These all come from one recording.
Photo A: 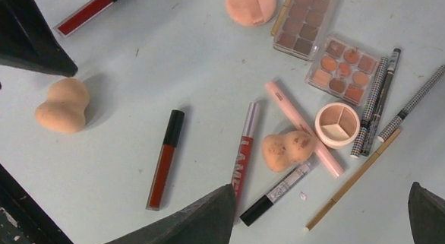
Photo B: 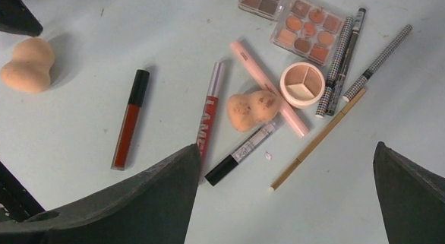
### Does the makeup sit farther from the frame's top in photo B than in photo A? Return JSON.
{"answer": "no"}

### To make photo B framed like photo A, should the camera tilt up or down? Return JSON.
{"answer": "up"}

